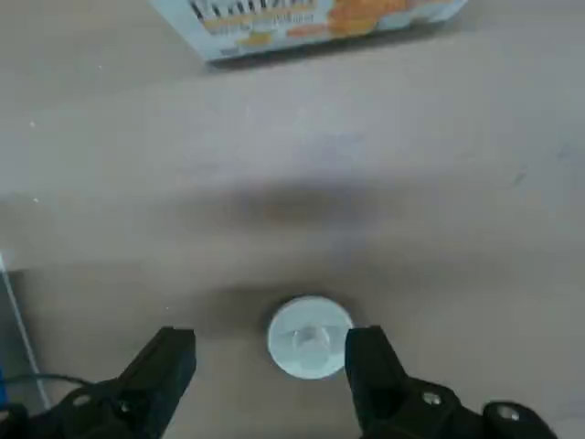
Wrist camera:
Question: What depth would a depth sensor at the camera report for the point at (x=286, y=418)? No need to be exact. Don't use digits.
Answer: Twenty-six centimetres

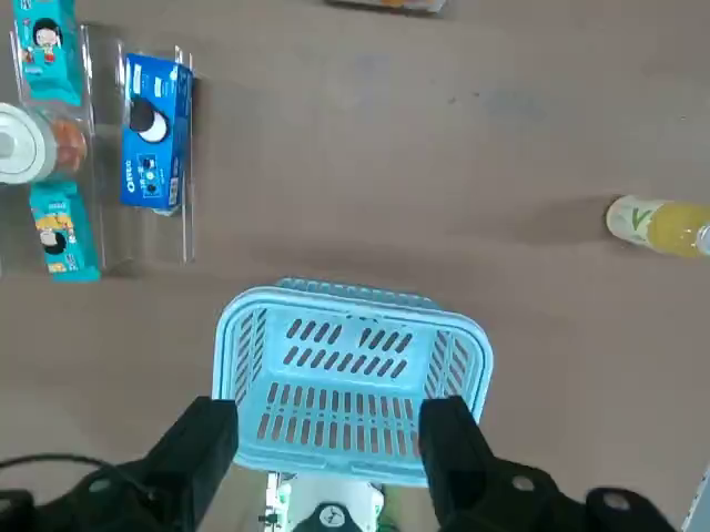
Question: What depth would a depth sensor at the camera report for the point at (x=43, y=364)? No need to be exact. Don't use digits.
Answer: Sixty-eight centimetres

